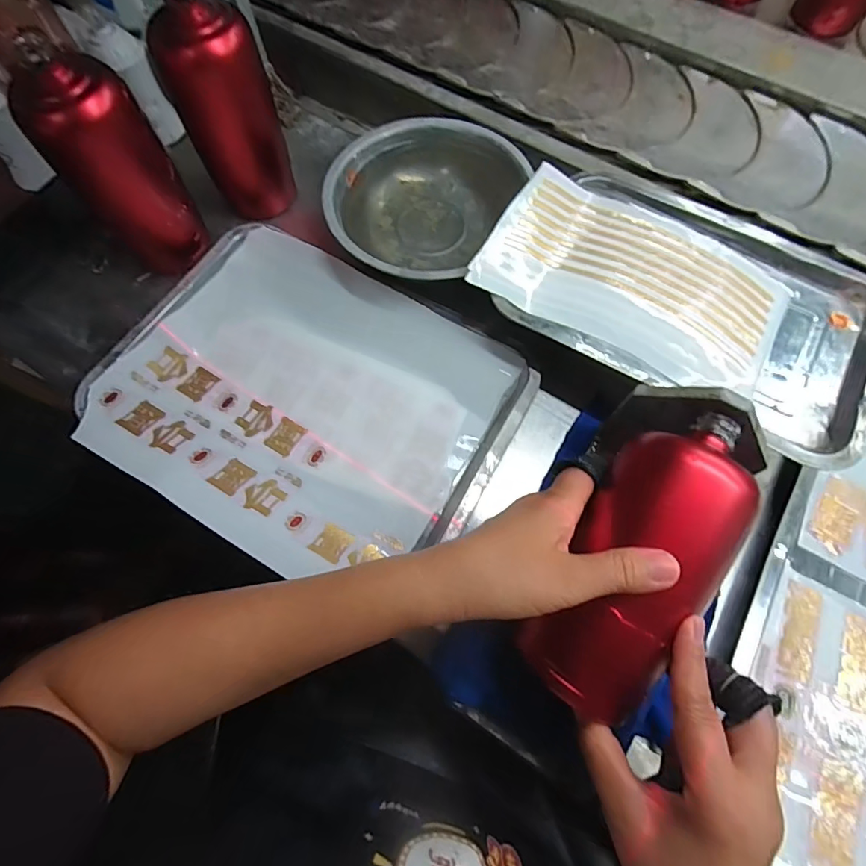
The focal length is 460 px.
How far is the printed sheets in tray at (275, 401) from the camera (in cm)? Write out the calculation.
Endpoints: (122, 339), (467, 525)
Real span ≈ 34.0 cm
Span in pixels = √((467 - 122)² + (525 - 339)²) = 392 px
Depth = focal length · real span / span in pixels = 460 · 34.0 / 392 = 39.9 cm
